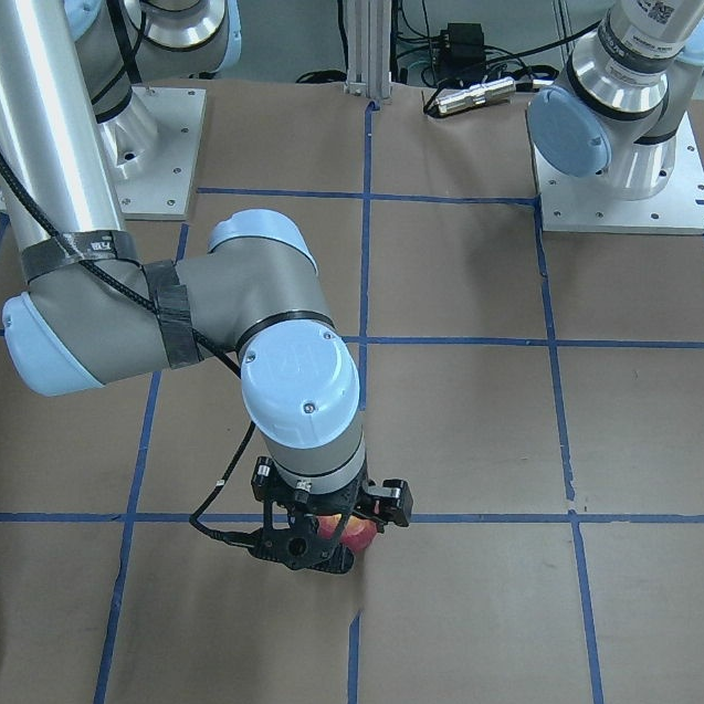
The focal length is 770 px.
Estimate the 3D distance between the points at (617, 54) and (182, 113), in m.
0.652
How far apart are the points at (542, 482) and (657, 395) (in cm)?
19.5
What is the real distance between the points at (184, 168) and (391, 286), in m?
0.354
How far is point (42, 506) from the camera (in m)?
0.839
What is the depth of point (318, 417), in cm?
50.0
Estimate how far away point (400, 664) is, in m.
0.776
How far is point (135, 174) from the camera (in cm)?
107.3
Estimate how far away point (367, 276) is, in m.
1.023
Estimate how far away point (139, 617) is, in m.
0.789
